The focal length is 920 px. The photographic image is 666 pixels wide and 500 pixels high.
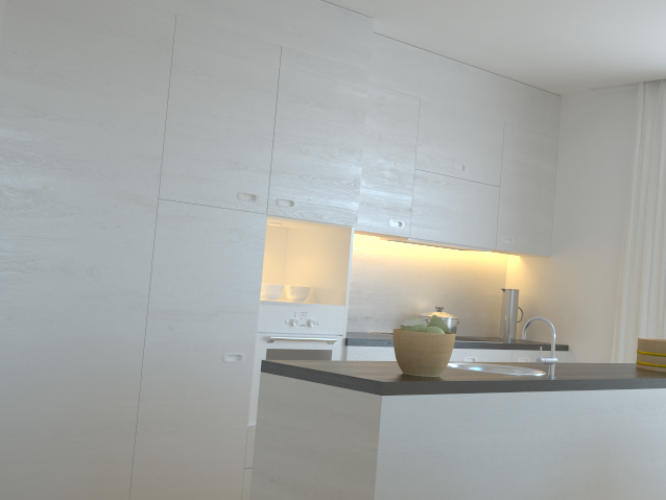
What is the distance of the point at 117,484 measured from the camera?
4132 mm

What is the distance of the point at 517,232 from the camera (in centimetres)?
619

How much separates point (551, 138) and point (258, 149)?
2.67m

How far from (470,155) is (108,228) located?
103 inches

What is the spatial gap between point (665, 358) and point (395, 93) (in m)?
2.24

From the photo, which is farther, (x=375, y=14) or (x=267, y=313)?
(x=375, y=14)

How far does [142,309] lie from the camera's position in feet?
13.7

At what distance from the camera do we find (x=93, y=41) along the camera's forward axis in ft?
13.2

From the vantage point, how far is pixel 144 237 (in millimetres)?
4186

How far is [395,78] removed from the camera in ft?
17.8

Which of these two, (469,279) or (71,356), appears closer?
(71,356)

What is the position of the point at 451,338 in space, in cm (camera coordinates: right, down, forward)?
(38, 28, 296)

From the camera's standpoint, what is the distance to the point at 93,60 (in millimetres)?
4015

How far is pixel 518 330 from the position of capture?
6.59 meters

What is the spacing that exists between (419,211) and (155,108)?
195 centimetres

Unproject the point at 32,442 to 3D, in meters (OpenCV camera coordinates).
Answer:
(-1.22, 0.78, 3.88)

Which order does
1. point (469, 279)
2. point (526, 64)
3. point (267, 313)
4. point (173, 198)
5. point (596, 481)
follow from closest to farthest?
point (596, 481) < point (173, 198) < point (267, 313) < point (526, 64) < point (469, 279)

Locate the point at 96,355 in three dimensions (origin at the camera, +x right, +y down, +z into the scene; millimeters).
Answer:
(-1012, 452, 4054)

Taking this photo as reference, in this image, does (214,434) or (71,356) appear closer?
(71,356)

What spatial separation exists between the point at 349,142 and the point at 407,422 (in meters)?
2.46

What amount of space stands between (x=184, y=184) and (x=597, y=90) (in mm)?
3255

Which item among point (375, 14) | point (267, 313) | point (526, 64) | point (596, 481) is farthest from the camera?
point (526, 64)

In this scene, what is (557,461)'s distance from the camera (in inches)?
127
